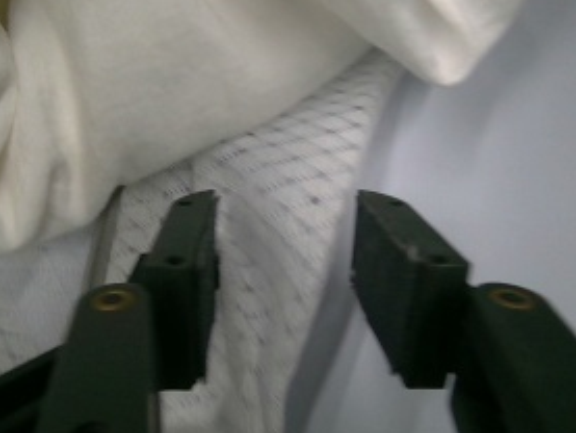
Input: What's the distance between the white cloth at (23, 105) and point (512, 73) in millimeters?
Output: That's roughly 136mm.
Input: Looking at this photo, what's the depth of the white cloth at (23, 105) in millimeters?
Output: Its depth is about 102mm.
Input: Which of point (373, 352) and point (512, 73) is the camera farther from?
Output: The farther one is point (512, 73).
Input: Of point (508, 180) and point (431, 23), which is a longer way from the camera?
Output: Looks like point (508, 180).
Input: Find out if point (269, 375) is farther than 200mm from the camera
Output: no
